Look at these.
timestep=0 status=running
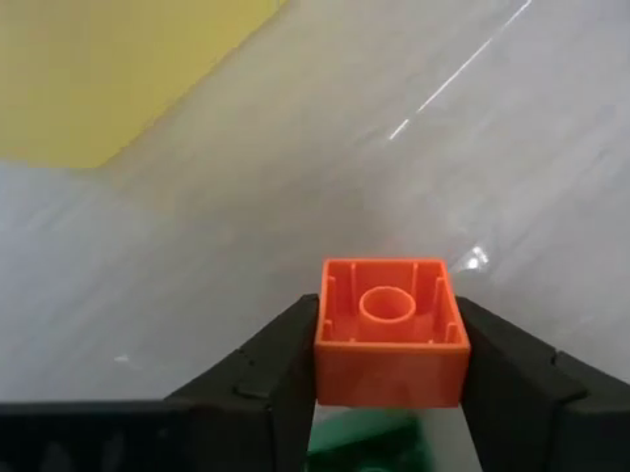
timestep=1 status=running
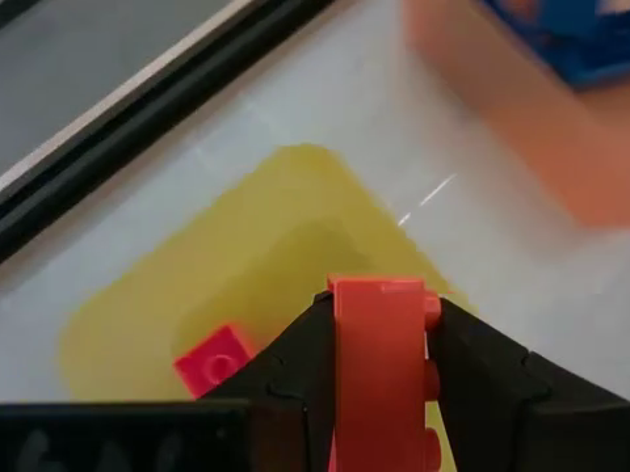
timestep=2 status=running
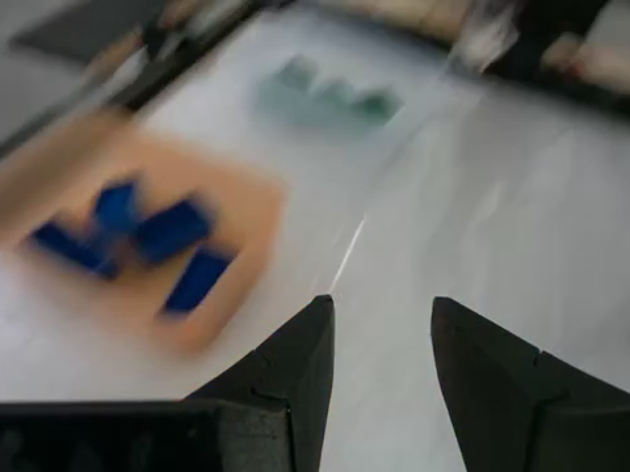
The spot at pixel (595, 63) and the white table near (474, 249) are 37.3 cm apart.
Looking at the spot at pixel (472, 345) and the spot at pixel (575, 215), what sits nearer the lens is the spot at pixel (472, 345).
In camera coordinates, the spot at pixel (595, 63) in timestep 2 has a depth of 52.8 cm.
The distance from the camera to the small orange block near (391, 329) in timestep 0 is 9.0 cm.
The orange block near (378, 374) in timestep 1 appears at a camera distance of 8.7 cm.
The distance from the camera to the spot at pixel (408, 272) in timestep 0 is 10.3 cm.
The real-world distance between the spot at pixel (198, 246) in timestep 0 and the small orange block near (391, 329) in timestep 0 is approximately 6.9 cm.
